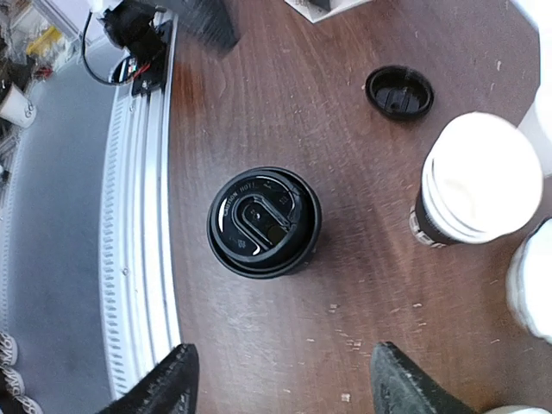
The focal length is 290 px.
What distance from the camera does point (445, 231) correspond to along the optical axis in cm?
19.5

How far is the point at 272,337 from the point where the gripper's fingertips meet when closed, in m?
0.222

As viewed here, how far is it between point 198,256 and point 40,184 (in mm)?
424

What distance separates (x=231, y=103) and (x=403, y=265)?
31.0 cm

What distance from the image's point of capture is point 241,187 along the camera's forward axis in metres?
0.218

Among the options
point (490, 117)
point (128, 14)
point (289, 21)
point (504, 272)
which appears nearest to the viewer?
point (490, 117)

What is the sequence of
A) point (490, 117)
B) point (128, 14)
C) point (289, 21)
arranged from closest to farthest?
point (490, 117), point (128, 14), point (289, 21)

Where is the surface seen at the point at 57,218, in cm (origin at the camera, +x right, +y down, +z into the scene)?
(-39.9, 2.5, 41.9)

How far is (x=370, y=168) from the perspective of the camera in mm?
327

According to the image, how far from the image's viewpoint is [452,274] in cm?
27.2

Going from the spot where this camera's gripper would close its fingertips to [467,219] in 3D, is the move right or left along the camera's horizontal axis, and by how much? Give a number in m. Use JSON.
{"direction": "right", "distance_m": 0.116}

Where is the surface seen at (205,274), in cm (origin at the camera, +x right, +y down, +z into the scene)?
(-8.8, 8.2, 33.3)

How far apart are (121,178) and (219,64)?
0.239 m

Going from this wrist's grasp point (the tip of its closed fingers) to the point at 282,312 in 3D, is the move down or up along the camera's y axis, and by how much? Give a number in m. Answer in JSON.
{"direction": "down", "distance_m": 0.061}

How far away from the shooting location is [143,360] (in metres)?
0.314

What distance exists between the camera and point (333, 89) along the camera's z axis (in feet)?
1.212

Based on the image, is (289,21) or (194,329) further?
(289,21)

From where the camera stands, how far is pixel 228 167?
0.368 m

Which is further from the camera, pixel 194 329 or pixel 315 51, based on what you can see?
pixel 315 51

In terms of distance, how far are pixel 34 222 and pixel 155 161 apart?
12.70 inches

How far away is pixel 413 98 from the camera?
33.2cm

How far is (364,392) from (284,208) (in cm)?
22.0

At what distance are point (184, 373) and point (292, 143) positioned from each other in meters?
0.309

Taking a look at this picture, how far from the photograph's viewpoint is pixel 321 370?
274 mm

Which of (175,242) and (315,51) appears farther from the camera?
(315,51)

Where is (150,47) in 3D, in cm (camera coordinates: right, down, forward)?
(-23.0, -27.9, 43.4)

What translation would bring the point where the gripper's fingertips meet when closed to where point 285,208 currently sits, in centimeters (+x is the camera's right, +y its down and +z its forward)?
(0.2, -5.2, 11.4)
